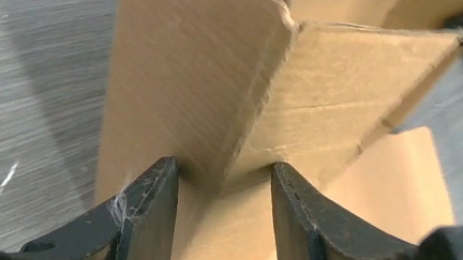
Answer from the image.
1. Say how far the tool tip is from the cardboard at [284, 8]. Report lengths in metres. Number only.
0.070
